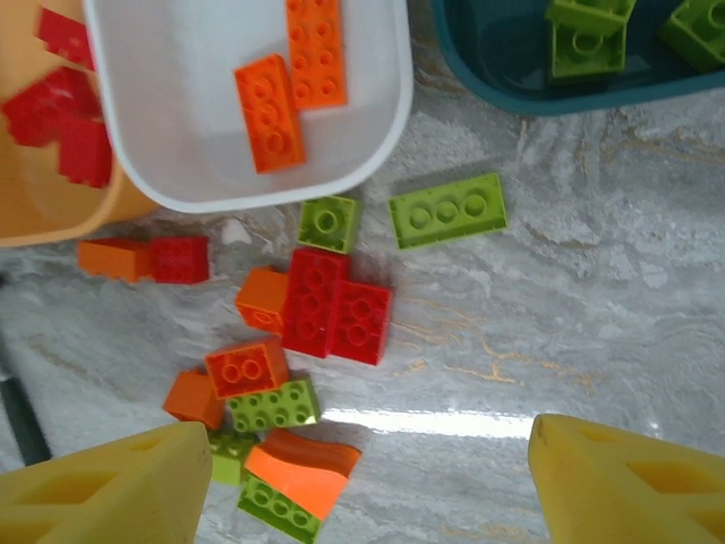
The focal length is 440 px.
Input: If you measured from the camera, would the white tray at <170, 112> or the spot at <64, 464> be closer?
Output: The spot at <64, 464> is closest.
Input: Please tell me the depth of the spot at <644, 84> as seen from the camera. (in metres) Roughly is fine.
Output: Looks like 0.22 m.
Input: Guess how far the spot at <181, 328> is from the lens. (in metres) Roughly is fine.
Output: Somewhere near 0.33 m.
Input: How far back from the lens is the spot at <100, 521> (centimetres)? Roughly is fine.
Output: Its depth is about 6 cm.
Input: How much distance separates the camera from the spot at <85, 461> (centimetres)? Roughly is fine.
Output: Roughly 7 cm.
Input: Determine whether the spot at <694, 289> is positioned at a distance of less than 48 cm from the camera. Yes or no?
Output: yes
